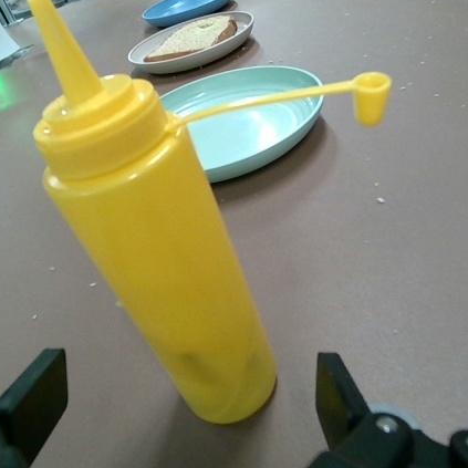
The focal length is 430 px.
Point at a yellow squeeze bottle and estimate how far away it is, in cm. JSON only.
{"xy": [126, 182], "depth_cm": 11.6}
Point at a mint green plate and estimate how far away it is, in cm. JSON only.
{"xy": [237, 142], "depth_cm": 38.2}
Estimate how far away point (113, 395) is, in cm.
22.0
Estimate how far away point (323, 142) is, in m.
0.357
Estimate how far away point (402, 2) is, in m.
0.582
